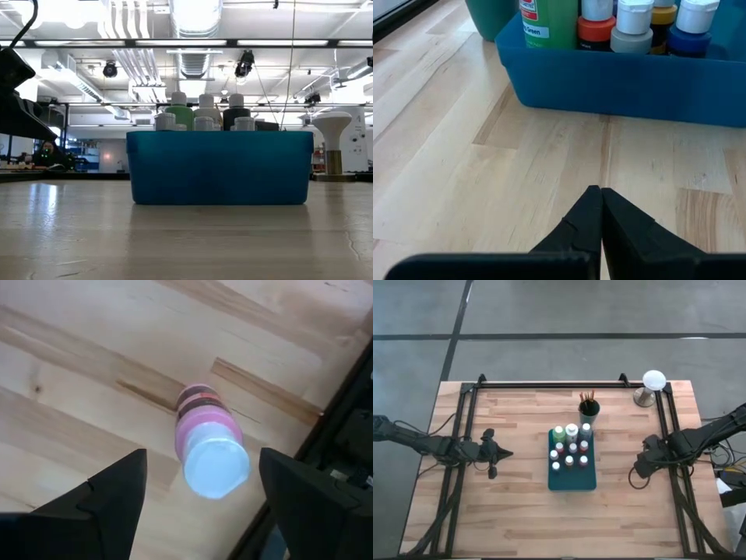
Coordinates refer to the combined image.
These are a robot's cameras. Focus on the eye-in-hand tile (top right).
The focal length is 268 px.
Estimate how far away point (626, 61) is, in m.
0.210
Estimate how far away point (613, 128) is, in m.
0.251
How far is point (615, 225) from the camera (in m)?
0.077
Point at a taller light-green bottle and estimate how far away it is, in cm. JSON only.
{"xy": [549, 21], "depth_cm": 21.2}
